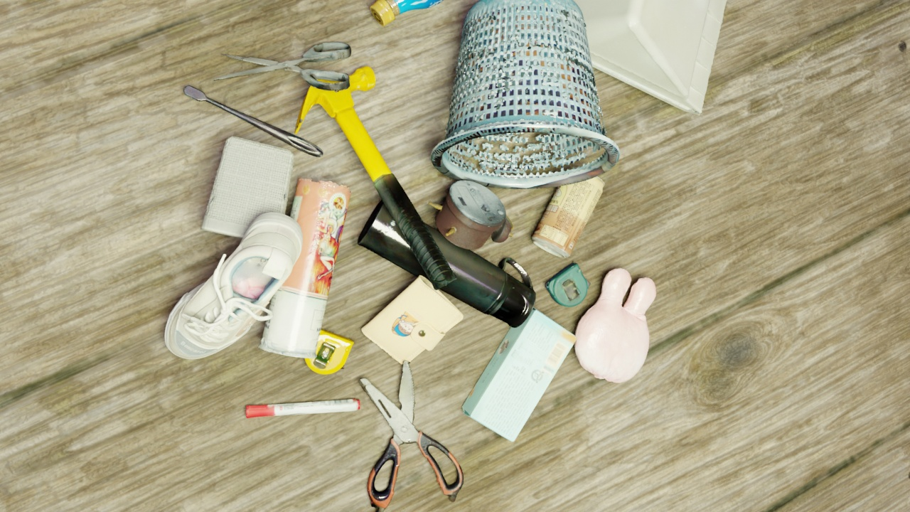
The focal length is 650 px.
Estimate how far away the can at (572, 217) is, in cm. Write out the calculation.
Edge pixels: (594, 177), (553, 255)
Physical span across the line of sight ≈ 12.2 cm
Span in pixels = √((594 − 553)² + (255 − 177)²) = 88 px
Depth = focal length × physical span ÷ span in pixels = 650 × 12.2 ÷ 88 = 90.1 cm
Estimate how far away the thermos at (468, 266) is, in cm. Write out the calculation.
Edge pixels: (366, 220), (533, 303)
Physical span across the line of sight ≈ 24.8 cm
Span in pixels = √((533 − 366)² + (303 − 220)²) = 186 px
Depth = focal length × physical span ÷ span in pixels = 650 × 24.8 ÷ 186 = 86.7 cm
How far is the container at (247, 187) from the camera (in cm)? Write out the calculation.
Edge pixels: (260, 142), (237, 237)
Physical span across the line of sight ≈ 11.8 cm
Span in pixels = √((260 − 237)² + (237 − 142)²) = 98 px
Depth = focal length × physical span ÷ span in pixels = 650 × 11.8 ÷ 98 = 78.3 cm
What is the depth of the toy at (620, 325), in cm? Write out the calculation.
Edge pixels: (614, 268), (614, 383)
Physical span across the line of sight ≈ 16.3 cm
Span in pixels = 383 − 268 = 115 px
Depth = focal length × physical span ÷ span in pixels = 650 × 16.3 ÷ 115 = 92.1 cm
